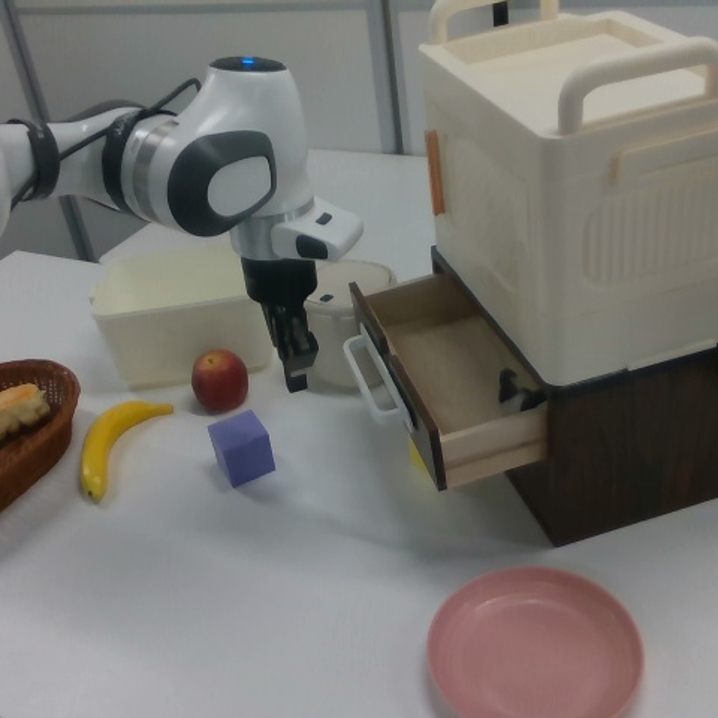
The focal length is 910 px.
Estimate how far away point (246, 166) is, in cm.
77.0
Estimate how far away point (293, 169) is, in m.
0.836
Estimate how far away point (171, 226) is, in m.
0.783
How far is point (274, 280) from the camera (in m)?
0.890
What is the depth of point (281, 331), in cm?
94.3
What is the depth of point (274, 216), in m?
0.845
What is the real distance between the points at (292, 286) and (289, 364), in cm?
9.3
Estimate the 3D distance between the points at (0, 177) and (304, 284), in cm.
35.0
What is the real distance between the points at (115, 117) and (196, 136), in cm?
10.1
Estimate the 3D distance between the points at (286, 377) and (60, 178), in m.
0.327
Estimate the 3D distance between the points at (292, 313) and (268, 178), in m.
0.162
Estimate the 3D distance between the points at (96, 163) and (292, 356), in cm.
26.6
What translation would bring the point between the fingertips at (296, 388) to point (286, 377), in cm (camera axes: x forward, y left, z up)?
-1.6, 1.0, 1.2
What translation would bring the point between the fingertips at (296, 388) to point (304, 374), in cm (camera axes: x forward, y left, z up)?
-2.3, -1.0, 1.5
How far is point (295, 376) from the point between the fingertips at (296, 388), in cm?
3.0
